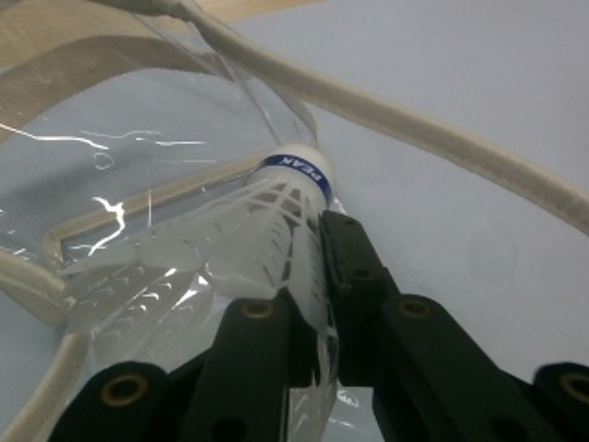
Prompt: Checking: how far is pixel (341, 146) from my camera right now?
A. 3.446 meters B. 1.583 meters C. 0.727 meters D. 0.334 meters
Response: D. 0.334 meters

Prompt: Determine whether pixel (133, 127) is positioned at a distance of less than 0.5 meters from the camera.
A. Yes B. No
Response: A. Yes

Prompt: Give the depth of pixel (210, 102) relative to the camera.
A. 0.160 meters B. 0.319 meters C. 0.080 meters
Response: B. 0.319 meters

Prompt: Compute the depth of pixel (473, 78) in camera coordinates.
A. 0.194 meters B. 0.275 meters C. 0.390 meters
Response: C. 0.390 meters

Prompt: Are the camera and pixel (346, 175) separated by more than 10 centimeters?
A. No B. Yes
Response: B. Yes

